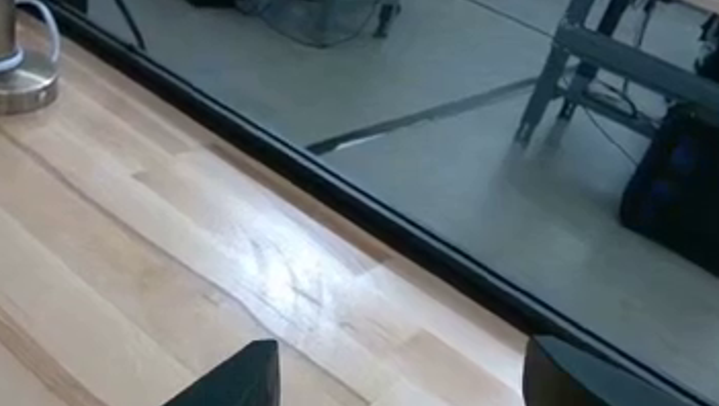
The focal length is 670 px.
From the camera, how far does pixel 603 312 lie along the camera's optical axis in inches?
81.54

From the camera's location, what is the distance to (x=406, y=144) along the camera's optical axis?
2.725 metres

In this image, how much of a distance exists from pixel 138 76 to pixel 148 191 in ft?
0.589

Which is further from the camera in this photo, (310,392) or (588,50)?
(588,50)

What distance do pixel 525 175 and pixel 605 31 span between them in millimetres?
748

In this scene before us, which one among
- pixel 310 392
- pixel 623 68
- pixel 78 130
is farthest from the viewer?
pixel 623 68

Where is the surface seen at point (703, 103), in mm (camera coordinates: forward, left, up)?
(2450, -1240, 355)

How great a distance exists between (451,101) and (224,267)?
2.956 meters

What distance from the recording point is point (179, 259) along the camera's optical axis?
39.0 centimetres

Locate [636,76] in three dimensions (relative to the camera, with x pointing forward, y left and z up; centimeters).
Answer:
(262.0, -106.0, 47.9)

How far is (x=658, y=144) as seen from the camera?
98.72 inches

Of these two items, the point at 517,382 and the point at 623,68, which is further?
the point at 623,68

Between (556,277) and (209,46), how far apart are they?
1.820 meters

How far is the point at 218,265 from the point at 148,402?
11.2 centimetres

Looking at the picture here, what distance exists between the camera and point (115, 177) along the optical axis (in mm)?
444

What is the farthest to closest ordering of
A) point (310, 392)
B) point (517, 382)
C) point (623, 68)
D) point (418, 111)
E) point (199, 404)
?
point (418, 111), point (623, 68), point (517, 382), point (310, 392), point (199, 404)

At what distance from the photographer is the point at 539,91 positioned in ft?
9.671

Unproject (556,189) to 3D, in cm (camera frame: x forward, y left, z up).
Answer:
(274.4, -79.9, 5.1)

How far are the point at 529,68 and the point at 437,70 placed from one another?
0.787m

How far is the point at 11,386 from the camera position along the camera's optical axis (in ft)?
0.929

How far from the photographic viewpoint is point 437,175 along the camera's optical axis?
2566 mm

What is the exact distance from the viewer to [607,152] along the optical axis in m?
3.261

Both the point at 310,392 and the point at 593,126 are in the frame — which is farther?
the point at 593,126
